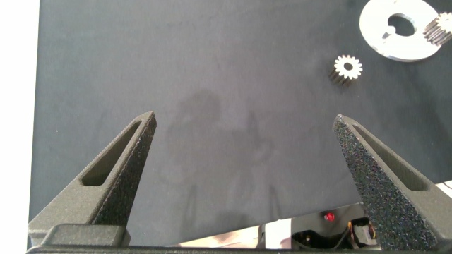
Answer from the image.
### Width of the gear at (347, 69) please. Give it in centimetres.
4.0

